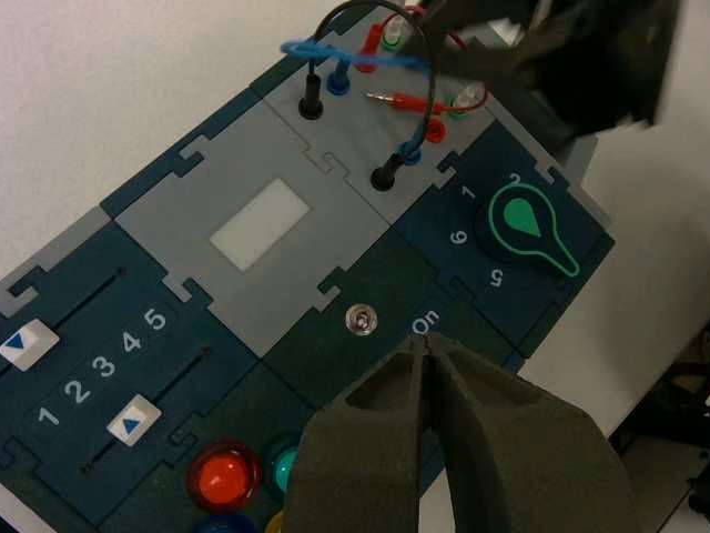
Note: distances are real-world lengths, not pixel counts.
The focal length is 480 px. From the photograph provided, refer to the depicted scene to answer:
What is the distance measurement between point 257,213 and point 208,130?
0.170ft

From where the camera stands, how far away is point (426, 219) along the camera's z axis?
0.896 feet

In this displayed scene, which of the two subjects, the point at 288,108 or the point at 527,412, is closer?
the point at 527,412

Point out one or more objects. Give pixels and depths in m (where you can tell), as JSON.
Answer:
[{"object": "black wire", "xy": [433, 70]}, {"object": "white rectangle", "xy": [260, 225], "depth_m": 0.257}]

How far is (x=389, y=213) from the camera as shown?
0.27 m

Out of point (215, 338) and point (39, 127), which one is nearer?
point (215, 338)

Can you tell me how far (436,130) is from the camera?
28.2 cm

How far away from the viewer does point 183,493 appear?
0.748 ft

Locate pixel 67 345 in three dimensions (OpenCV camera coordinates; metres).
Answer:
(-0.132, 0.037, 0.231)

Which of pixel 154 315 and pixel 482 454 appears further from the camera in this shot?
pixel 154 315

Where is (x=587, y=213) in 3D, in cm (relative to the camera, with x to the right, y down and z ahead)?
(14.6, -3.3, 29.1)

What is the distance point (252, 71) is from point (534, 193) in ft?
0.74

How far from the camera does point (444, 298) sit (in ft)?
0.87

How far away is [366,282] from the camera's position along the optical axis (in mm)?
261

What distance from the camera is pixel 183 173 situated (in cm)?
25.5

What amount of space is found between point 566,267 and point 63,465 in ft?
0.88

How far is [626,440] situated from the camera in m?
0.59

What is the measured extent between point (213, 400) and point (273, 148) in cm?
13.4
